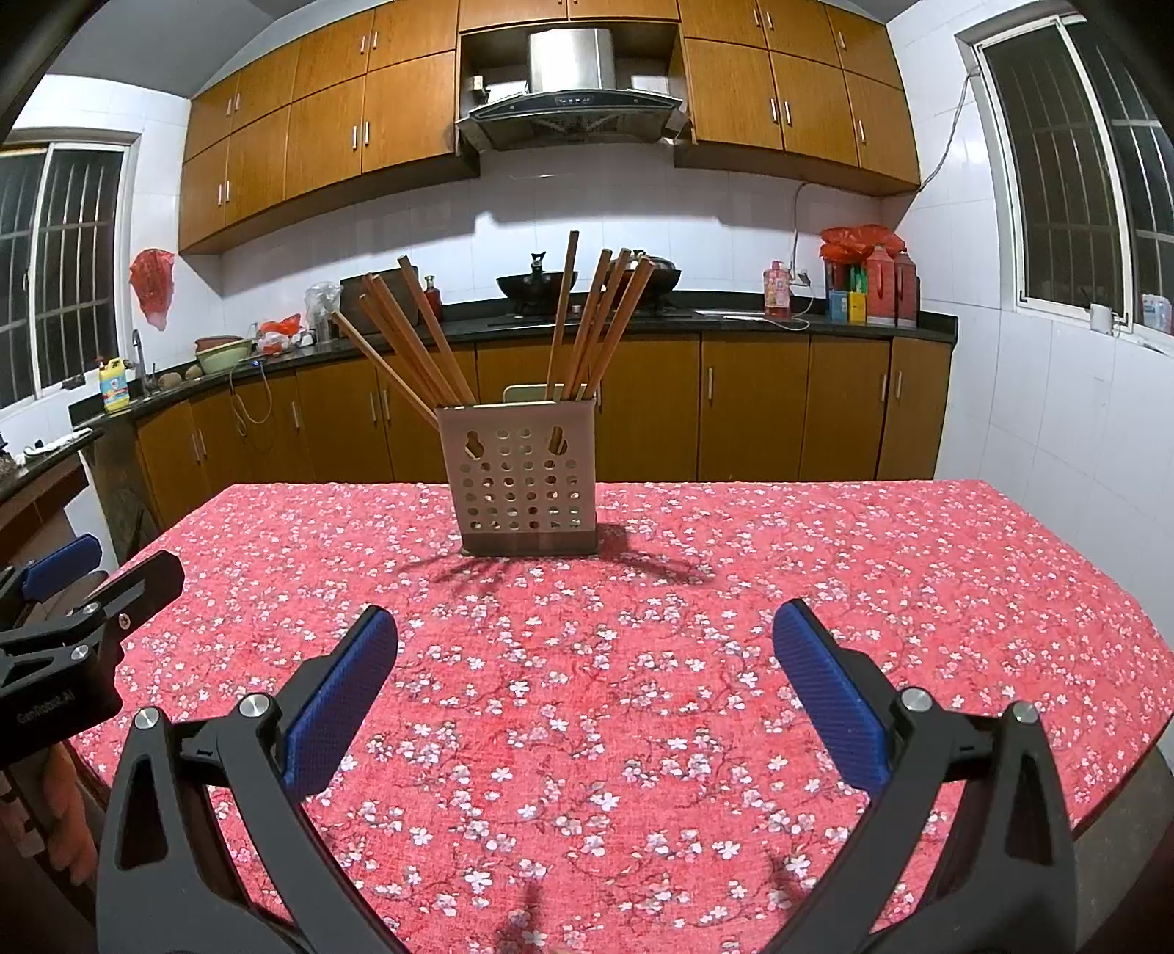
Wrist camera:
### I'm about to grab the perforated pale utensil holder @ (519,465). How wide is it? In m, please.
about 0.127 metres

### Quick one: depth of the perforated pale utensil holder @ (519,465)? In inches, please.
about 14.8 inches

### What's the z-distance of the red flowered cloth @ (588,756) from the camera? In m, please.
about 0.212 metres

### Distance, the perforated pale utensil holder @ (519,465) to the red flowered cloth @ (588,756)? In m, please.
about 0.236 metres

